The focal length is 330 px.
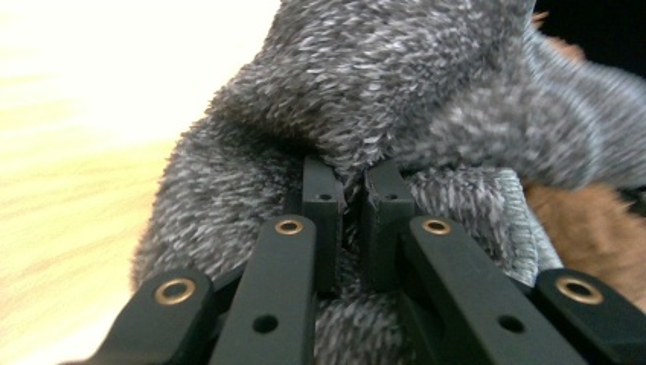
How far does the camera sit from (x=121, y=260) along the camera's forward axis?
0.179m

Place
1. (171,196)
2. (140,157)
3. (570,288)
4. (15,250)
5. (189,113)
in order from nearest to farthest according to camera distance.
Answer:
1. (570,288)
2. (171,196)
3. (15,250)
4. (140,157)
5. (189,113)

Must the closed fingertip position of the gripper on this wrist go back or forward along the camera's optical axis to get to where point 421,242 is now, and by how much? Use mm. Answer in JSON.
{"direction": "back", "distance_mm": 37}

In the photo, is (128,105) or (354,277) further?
(128,105)

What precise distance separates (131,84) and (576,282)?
0.298 m

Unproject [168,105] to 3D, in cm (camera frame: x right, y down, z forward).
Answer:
(-12.0, -6.0, 25.6)

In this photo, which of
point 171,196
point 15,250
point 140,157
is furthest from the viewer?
point 140,157

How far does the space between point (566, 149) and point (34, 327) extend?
0.233 metres

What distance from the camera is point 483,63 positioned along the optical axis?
0.369ft

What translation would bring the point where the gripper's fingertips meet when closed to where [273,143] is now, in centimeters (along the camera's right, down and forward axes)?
(-2.2, -0.9, 0.6)

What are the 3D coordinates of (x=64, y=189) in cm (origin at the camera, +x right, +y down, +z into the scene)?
(-15.4, 0.4, 19.5)

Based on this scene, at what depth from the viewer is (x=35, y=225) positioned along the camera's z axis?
0.179 meters

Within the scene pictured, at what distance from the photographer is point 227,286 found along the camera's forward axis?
0.228ft

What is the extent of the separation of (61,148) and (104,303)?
11.1 centimetres

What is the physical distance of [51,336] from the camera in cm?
15.2

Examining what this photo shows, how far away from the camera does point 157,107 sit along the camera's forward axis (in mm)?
253

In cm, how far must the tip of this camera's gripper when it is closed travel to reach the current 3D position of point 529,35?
8.3

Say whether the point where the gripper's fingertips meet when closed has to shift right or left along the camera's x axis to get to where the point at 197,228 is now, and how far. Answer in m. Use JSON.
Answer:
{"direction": "left", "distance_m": 0.042}

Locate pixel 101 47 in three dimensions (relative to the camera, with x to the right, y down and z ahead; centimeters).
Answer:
(-18.8, -11.4, 27.7)

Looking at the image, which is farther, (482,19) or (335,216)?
(482,19)

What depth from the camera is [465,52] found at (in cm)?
10.5

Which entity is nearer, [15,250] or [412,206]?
[412,206]

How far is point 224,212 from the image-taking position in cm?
10.1

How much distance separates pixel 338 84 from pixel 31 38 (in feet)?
0.995

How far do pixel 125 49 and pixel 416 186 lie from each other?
0.963 ft

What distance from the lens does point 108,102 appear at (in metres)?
0.243
